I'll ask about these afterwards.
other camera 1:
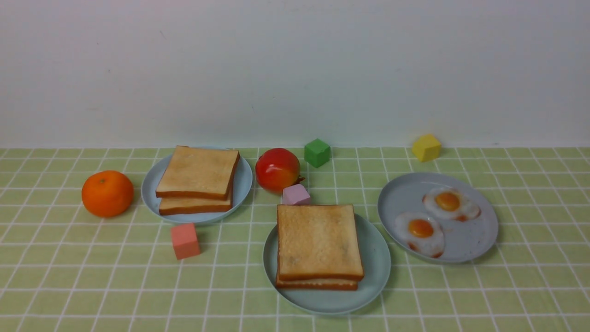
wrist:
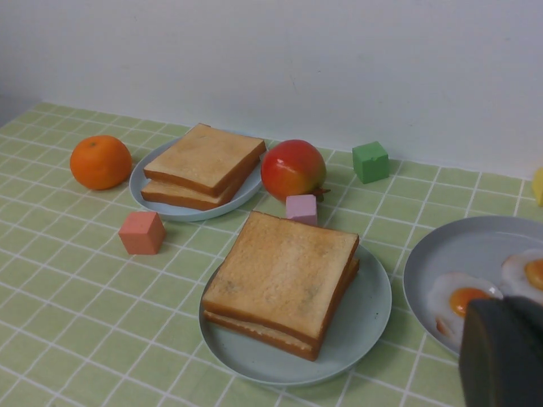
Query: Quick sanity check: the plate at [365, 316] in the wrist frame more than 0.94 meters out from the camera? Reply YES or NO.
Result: NO
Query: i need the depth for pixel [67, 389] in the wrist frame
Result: Roughly 0.48 meters
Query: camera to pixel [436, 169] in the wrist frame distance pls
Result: Roughly 0.63 meters
